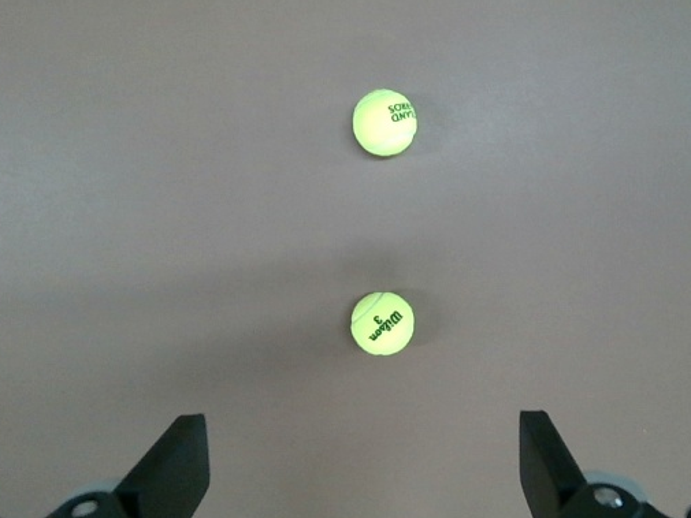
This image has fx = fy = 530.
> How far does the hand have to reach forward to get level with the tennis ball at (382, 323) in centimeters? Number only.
37.5
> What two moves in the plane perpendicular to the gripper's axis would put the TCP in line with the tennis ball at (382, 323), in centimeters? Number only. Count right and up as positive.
(-0.2, -8.1)
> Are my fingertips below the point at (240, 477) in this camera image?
no
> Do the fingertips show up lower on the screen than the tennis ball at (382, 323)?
yes
